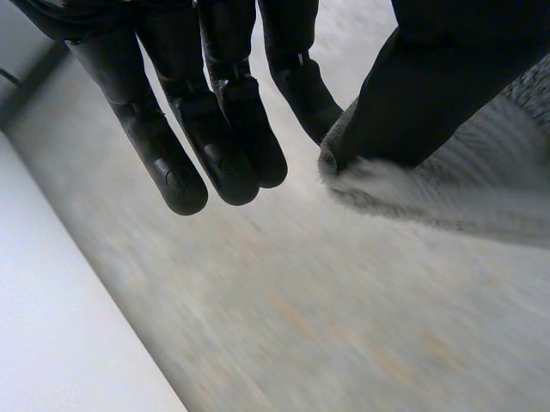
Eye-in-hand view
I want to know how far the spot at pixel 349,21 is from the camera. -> 0.706 m
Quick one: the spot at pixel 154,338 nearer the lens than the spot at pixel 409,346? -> no
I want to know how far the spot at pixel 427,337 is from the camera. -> 0.444 m
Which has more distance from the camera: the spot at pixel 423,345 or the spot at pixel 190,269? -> the spot at pixel 190,269
